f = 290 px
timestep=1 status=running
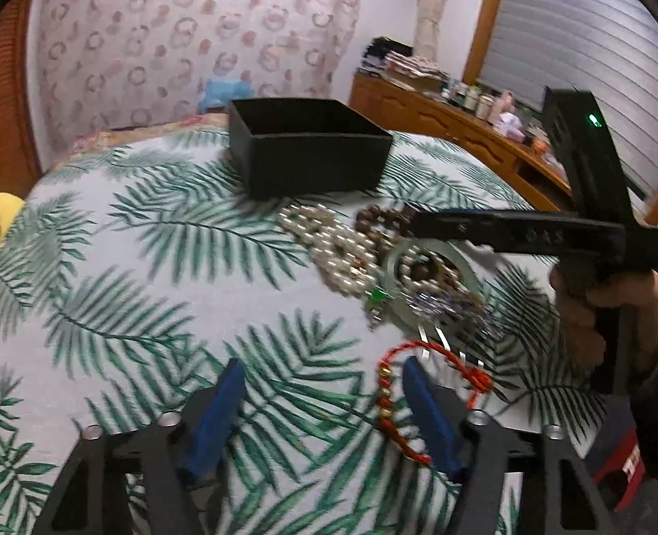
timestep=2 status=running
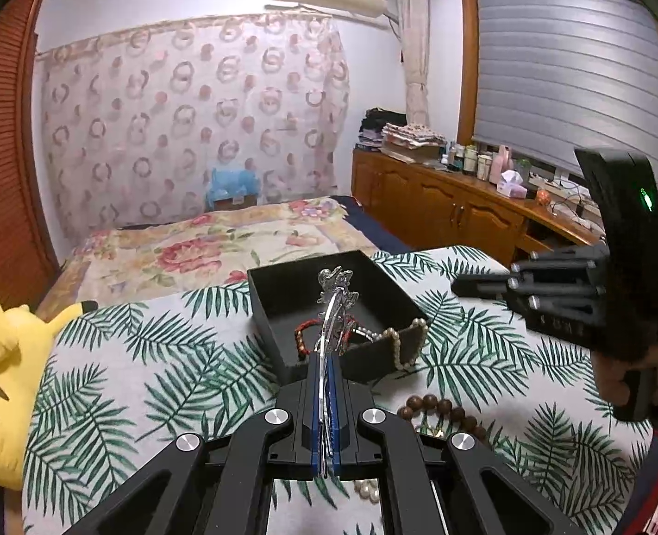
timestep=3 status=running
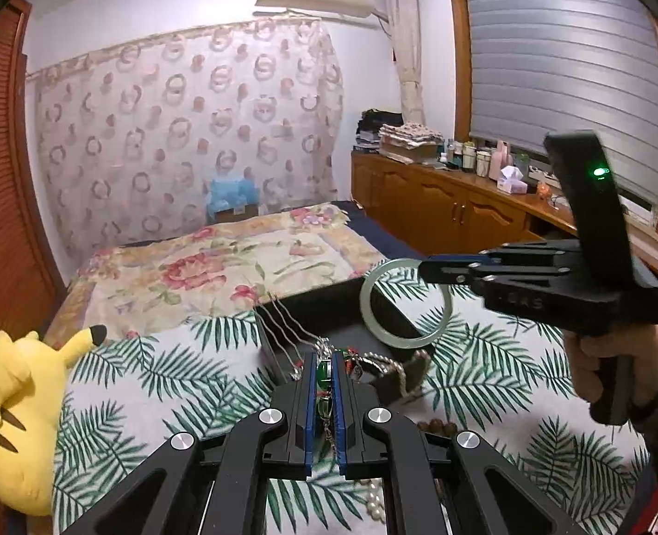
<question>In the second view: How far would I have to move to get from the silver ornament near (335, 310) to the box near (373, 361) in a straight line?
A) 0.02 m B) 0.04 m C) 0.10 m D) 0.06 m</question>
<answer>C) 0.10 m</answer>
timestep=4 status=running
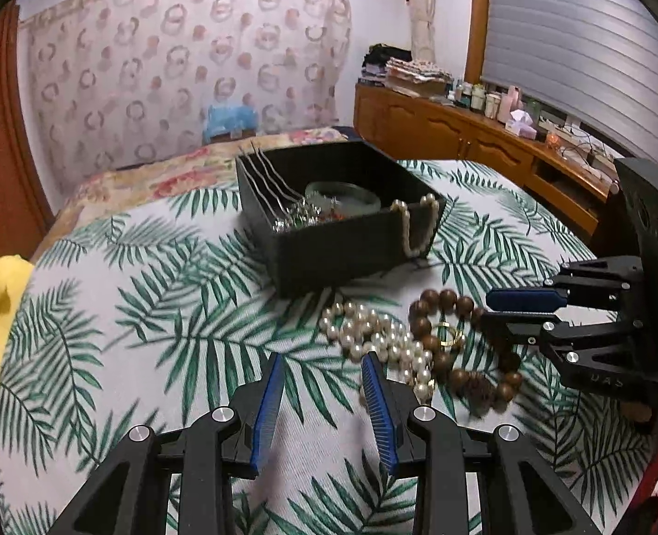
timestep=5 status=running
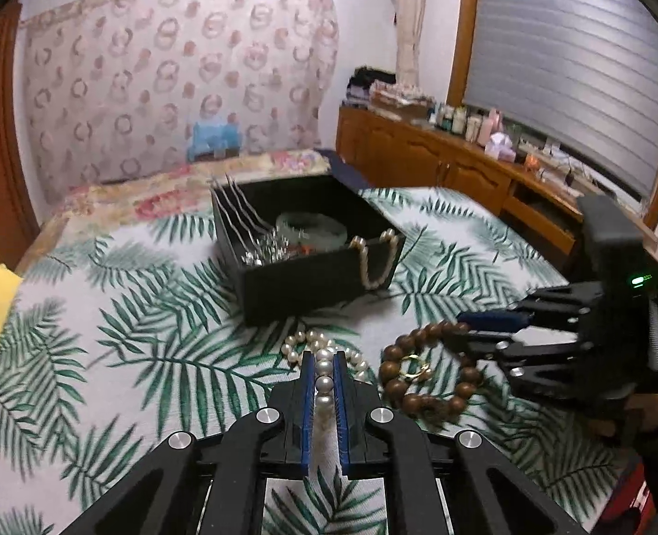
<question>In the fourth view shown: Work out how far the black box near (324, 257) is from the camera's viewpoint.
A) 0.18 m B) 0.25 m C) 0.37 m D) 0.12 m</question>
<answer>A) 0.18 m</answer>
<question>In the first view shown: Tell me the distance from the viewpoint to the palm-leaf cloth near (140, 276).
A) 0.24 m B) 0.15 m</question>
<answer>B) 0.15 m</answer>
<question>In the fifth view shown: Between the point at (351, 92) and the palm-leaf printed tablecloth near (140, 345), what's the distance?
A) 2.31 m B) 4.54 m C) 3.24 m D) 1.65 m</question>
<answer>A) 2.31 m</answer>
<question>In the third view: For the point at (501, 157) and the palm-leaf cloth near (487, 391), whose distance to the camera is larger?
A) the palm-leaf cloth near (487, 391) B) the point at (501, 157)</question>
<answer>B) the point at (501, 157)</answer>
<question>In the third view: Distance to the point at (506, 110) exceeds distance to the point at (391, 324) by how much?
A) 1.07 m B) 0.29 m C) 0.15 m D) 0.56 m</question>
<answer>A) 1.07 m</answer>
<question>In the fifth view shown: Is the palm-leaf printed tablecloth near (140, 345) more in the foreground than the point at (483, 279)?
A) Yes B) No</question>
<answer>A) Yes</answer>
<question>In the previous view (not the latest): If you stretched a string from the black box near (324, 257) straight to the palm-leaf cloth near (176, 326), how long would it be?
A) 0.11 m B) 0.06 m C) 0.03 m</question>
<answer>A) 0.11 m</answer>
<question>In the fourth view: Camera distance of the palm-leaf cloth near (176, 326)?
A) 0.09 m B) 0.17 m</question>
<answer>B) 0.17 m</answer>
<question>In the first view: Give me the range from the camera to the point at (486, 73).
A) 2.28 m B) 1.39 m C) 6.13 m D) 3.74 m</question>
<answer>B) 1.39 m</answer>
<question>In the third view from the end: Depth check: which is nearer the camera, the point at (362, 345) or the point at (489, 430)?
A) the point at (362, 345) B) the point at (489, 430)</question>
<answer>B) the point at (489, 430)</answer>
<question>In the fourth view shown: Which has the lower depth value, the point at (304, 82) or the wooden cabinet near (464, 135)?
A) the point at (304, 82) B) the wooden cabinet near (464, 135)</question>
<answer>B) the wooden cabinet near (464, 135)</answer>
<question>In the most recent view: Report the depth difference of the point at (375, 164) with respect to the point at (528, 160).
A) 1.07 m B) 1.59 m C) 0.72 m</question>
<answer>C) 0.72 m</answer>
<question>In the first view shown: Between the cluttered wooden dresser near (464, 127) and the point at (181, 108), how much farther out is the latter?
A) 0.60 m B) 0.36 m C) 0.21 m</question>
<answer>B) 0.36 m</answer>
